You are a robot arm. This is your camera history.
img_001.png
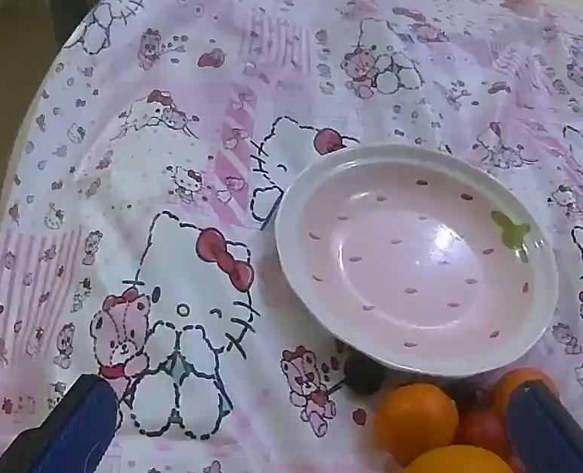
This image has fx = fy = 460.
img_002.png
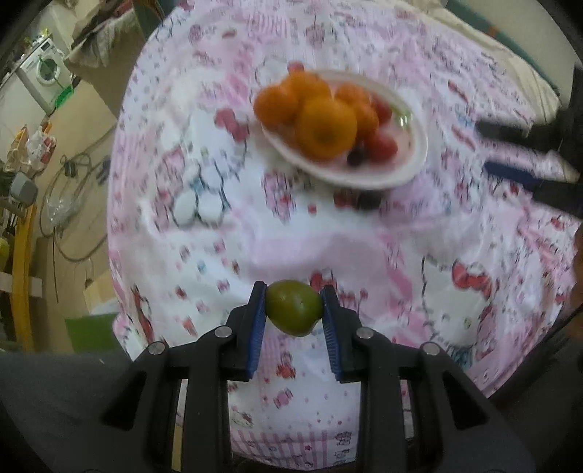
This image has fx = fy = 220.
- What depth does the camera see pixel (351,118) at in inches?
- About 7.3 inches.
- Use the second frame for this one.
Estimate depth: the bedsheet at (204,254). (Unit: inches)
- Maybe 6.7 inches.
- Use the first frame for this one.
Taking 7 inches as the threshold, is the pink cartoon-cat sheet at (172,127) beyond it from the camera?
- Yes
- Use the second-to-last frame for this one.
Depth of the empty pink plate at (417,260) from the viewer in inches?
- 12.6 inches from the camera.
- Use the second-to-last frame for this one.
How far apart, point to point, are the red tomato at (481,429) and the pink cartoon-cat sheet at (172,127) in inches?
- About 11.9 inches apart.
